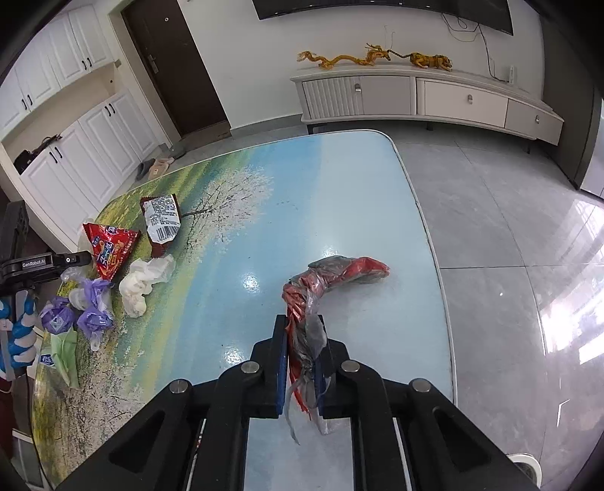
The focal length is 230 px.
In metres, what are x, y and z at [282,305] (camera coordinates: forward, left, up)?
(0.148, 0.010, -0.027)

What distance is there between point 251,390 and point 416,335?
94 millimetres

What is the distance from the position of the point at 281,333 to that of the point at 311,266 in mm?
47

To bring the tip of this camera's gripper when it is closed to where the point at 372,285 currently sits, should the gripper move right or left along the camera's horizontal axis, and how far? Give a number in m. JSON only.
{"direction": "right", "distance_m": 0.045}

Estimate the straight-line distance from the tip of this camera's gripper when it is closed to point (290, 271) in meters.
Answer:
0.045

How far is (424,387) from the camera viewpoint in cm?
6.3

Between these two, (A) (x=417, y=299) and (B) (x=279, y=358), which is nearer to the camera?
(B) (x=279, y=358)

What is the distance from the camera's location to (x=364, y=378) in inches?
2.79

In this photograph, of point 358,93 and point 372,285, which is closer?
point 372,285

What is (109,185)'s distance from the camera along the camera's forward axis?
1.469 metres

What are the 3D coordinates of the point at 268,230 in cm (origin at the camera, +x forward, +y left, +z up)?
(19.0, 2.4, 2.7)

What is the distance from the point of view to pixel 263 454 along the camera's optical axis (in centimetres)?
9.6

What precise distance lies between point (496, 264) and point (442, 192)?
0.373 metres

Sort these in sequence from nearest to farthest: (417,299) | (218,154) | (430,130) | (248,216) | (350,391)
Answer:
(350,391) → (417,299) → (248,216) → (430,130) → (218,154)

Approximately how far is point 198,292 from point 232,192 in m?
0.121

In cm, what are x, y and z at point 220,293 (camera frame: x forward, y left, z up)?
(16.6, 5.8, -2.2)

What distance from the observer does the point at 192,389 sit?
68 mm

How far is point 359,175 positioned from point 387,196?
4.0 centimetres

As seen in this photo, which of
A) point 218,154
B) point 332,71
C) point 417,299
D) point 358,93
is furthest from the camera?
point 218,154

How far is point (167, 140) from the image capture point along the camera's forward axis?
1966 mm

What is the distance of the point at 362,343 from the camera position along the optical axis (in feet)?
0.401

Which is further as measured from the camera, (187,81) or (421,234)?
(187,81)

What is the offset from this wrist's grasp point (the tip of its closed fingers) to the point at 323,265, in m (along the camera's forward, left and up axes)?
(0.004, -0.013, 0.035)

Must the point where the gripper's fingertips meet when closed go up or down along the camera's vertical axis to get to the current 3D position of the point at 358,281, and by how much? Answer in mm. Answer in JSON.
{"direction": "up", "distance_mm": 25}

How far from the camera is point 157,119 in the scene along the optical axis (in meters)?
1.741

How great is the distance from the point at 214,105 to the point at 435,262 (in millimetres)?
2468

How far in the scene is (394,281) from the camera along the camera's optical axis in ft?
0.454
